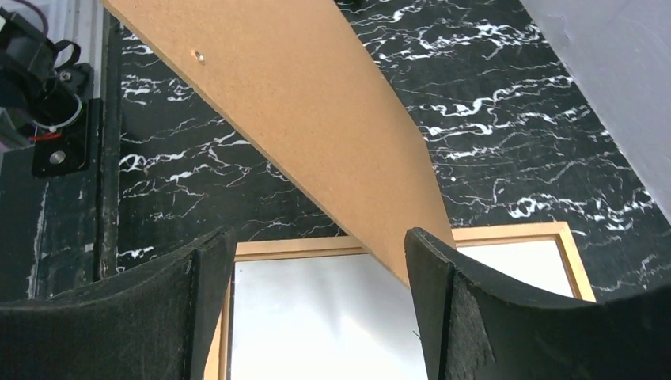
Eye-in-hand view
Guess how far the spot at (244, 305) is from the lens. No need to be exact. 15 in
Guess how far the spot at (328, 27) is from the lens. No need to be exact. 11 in
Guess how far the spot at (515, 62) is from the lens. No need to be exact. 22 in
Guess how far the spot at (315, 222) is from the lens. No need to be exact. 17 in
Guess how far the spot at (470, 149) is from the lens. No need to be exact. 19 in
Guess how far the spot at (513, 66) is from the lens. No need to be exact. 22 in
